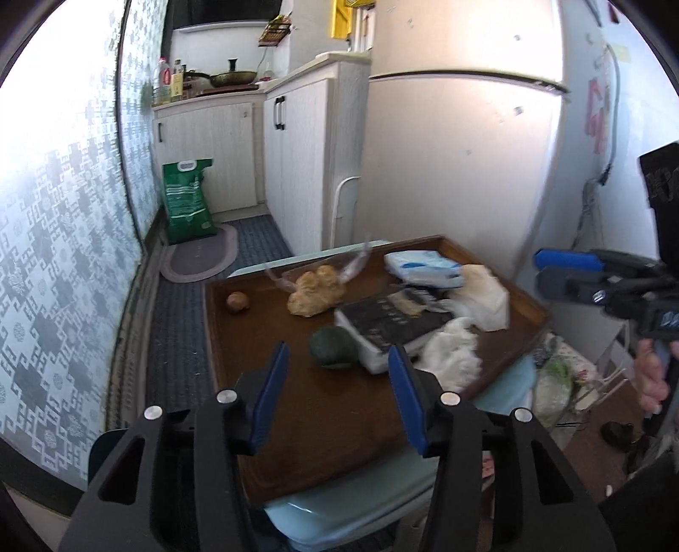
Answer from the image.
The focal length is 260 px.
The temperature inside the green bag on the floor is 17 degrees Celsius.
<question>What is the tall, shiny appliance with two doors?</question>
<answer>A fridge</answer>
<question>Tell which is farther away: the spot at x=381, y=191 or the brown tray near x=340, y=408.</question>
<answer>the spot at x=381, y=191</answer>
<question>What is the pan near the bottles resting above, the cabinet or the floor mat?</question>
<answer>The cabinet</answer>
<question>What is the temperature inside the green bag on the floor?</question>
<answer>The temperature inside the green bag is 17 degrees Celsius.</answer>
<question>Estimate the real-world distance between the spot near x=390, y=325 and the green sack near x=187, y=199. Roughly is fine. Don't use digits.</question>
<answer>one hundred twenty-nine centimetres</answer>
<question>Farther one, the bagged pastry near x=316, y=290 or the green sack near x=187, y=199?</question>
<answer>the green sack</answer>
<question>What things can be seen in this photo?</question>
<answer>There is a brown tray with a dark green round object, a small brown ball-like object, a bag of tan lumps, a dark box-like item and crumpled white tissue, with a fridge, cabinets, a pan, bottles, a green bag and a floor mat behind it.</answer>
